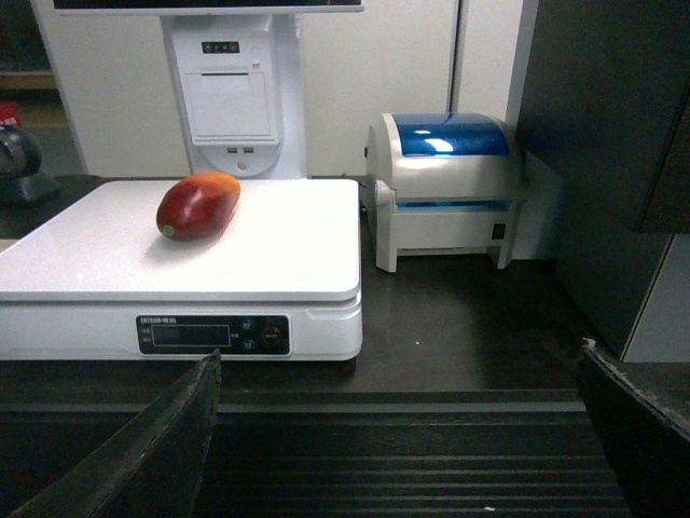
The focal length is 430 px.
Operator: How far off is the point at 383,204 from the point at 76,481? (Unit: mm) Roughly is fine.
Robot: 468
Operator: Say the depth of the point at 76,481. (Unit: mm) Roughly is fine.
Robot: 65
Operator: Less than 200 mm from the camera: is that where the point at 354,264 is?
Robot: Nope
